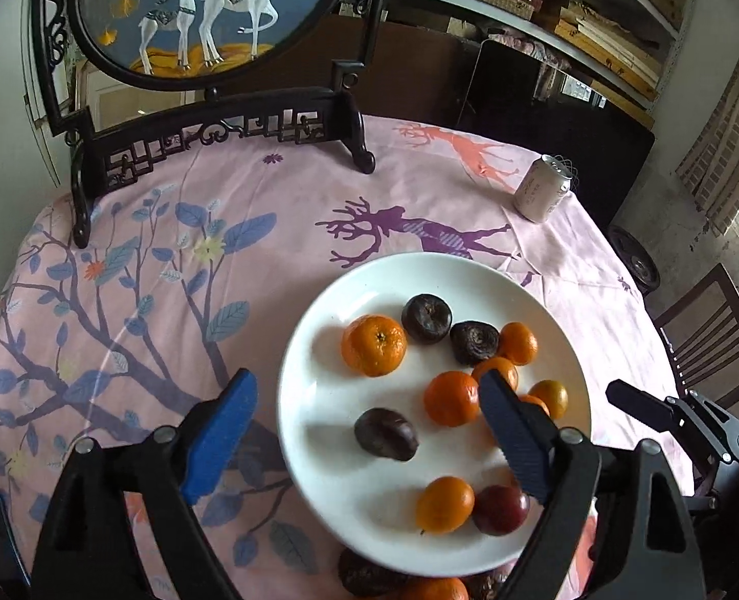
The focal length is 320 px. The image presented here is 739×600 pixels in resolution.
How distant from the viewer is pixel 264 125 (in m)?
0.339

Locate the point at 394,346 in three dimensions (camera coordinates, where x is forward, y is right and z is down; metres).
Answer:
(0.210, 0.017, 0.031)

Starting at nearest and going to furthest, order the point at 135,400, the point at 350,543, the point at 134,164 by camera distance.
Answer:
the point at 350,543 < the point at 135,400 < the point at 134,164

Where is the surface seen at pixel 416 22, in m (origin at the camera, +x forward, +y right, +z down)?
(0.761, 0.165, -0.957)

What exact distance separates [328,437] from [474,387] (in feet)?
0.339

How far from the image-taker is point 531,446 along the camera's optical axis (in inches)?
2.93

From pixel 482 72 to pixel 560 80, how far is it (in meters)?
1.758

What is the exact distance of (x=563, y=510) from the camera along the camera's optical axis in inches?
1.85

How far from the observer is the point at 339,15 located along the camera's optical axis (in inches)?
26.02

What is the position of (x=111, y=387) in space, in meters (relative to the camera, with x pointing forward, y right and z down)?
(0.179, -0.203, 0.072)

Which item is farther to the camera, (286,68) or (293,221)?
(286,68)

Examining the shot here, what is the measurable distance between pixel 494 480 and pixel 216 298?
266 millimetres

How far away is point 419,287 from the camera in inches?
10.57

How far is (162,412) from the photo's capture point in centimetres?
18.2

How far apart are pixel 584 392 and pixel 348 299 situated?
0.223 meters

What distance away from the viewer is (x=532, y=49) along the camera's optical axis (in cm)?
75.2

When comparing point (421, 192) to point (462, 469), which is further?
point (421, 192)

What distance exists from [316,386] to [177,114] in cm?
32.3

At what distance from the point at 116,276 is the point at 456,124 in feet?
3.590

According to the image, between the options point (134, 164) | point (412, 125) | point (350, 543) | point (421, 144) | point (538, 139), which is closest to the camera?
point (350, 543)

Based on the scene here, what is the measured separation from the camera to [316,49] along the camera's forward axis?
74.2 cm

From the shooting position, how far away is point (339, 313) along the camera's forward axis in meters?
0.232

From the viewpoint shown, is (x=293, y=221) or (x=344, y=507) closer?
(x=344, y=507)
